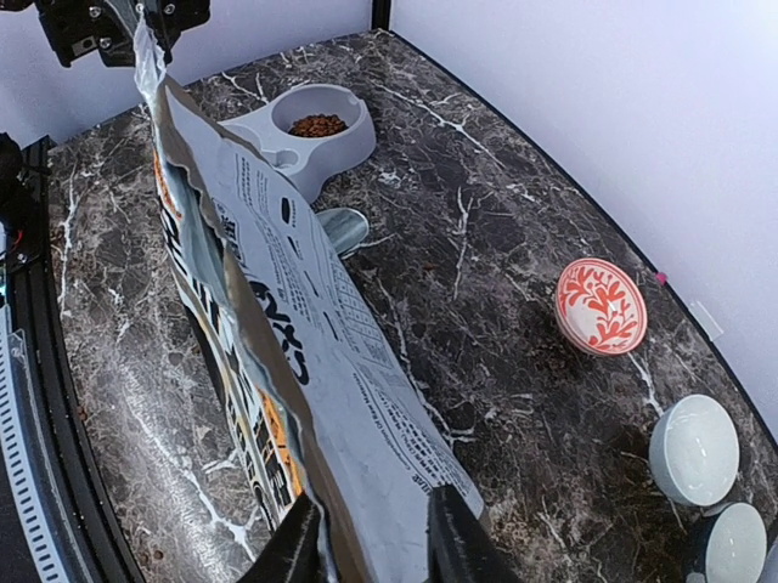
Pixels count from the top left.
Tell me whether the jaws would still fall short of the white bowl at (695, 450) once pushed 400mm along their axis. Yes or no?
=> no
how far forward along the gripper's axis is the red-and-white patterned bowl at (598, 303) relative to the finger tips
=> 331mm
What's the lateral misalignment of the white bowl at (695, 450) relative to the jaws?
=> 342mm right
sideways move needed to align with the red-and-white patterned bowl at (598, 303)?
=> 256mm right
